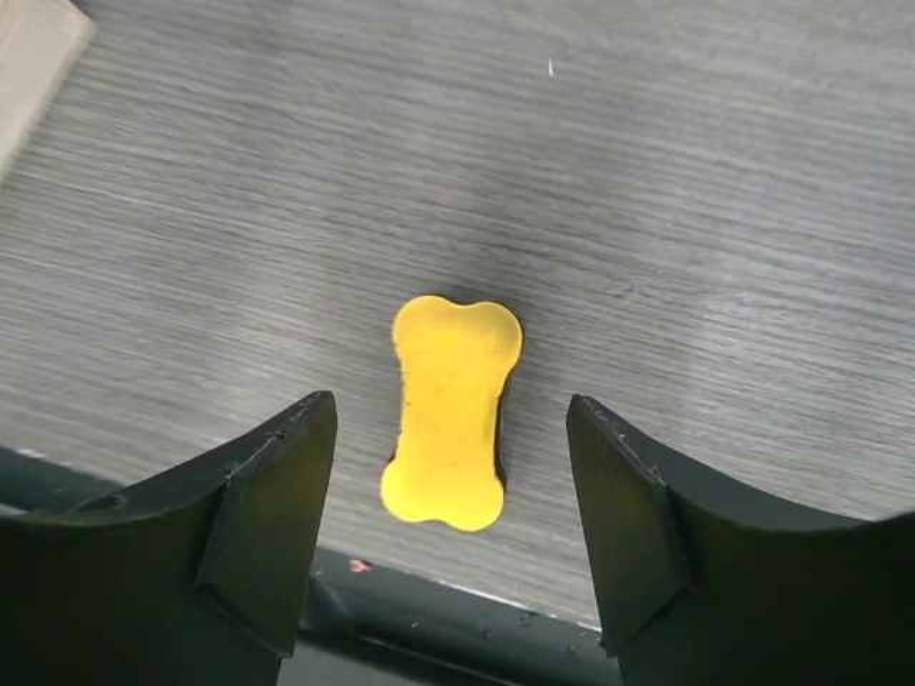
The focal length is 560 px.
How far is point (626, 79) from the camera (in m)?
0.163
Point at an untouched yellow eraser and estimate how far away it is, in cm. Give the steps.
Location: (455, 359)
Opposite edges: (435, 520), (461, 303)
Size in pixels = sqrt((461 - 435)**2 + (520 - 303)**2) = 219 px
Actual size ~ 6.9 cm
Distance from the camera = focal length * actual size / size in pixels = 560 * 6.9 / 219 = 17.6 cm
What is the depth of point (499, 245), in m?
0.176
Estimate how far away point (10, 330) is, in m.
0.204
